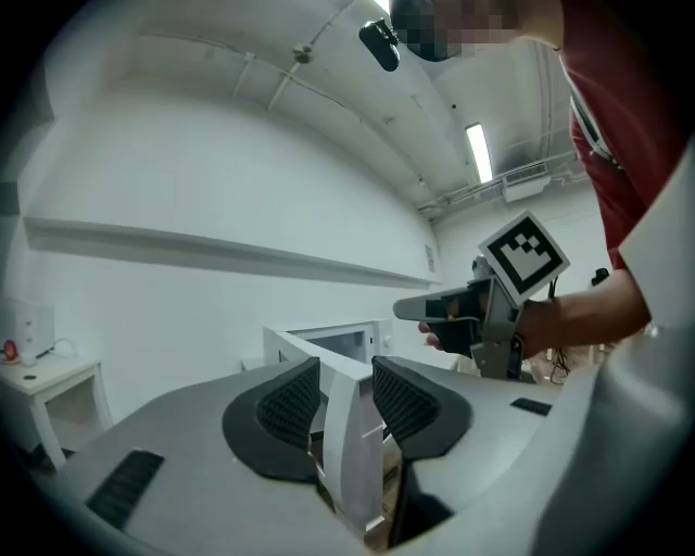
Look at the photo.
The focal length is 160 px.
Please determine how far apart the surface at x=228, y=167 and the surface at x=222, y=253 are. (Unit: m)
Approximately 0.605 m.
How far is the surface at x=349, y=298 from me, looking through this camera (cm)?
Maybe 159.9 cm.
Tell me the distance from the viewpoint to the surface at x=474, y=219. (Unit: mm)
Its depth is about 3066 mm.
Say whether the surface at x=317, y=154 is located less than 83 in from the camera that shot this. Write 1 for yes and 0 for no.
1
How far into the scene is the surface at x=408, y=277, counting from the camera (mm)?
About 2365 mm from the camera.
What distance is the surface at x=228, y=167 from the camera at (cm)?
I'd say 85.1 cm.
